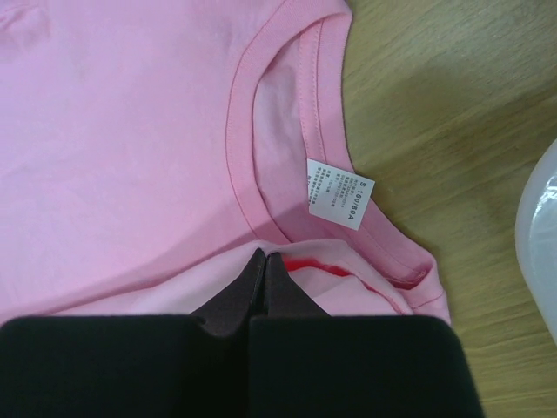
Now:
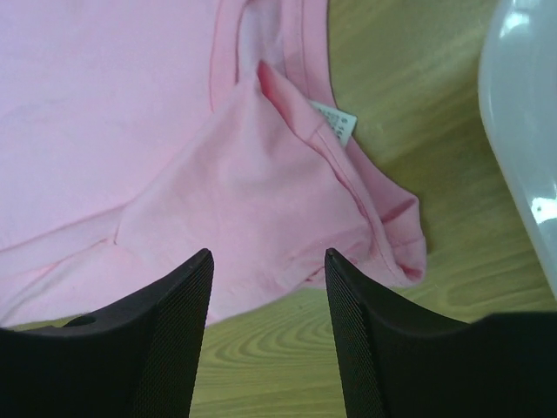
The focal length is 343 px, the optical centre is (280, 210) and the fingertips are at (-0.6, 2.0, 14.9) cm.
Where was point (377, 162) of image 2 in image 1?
[394, 219]
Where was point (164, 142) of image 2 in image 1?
[179, 201]
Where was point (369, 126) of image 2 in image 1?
[386, 188]
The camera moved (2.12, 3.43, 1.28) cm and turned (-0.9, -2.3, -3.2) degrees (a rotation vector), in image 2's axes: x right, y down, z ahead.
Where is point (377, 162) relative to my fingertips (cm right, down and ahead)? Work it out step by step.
In image 1: (394, 219)
Lens distortion: small
Without the rotation = (394, 219) rotated by (0.9, 2.3, 3.2) degrees = (409, 221)
Disparity in y = 221 - 162 = 59 px
Pixels from centre = 221 - 210 = 11 px
Depth = (focal length * move down - pixels from centre * move ahead) / disparity = (343 * 3.43 - 11 * 1.28) / 59 = (1176.49 - 14.08) / 59 = 1162.41 / 59 = 19.7 cm
Right of the camera = (x - centre x) * depth / focal length = (377 - 280) * 19.7 / 343 = 5.6 cm
Down from the camera = (y - centre y) * depth / focal length = (162 - 210) * 19.7 / 343 = -2.8 cm
From the fingertips = (right, down, depth) - fingertips = (5.6, -2.8, 19.7) - (-0.6, 2.0, 14.9) = (6.2, -4.8, 4.8) cm
Is that point where the fingertips would close? no
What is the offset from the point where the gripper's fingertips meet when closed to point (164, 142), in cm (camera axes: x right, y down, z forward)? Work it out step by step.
In image 1: (179, 201)
Lens distortion: small
Without the rotation = (179, 201) rotated by (0.9, 2.3, 3.2) degrees = (195, 191)
Disparity in y = 191 - 142 = 49 px
Pixels from centre = 191 - 210 = -19 px
Depth = (focal length * move down - pixels from centre * move ahead) / disparity = (343 * 3.43 - (-19) * 1.28) / 49 = (1176.49 - (-24.32)) / 49 = 1200.81 / 49 = 24.5 cm
Right of the camera = (x - centre x) * depth / focal length = (164 - 280) * 24.5 / 343 = -8.3 cm
Down from the camera = (y - centre y) * depth / focal length = (142 - 210) * 24.5 / 343 = -4.9 cm
From the fingertips = (right, down, depth) - fingertips = (-8.3, -4.9, 24.5) - (-0.6, 2.0, 14.9) = (-7.7, -6.9, 9.6) cm
Is that point where the fingertips would close? no
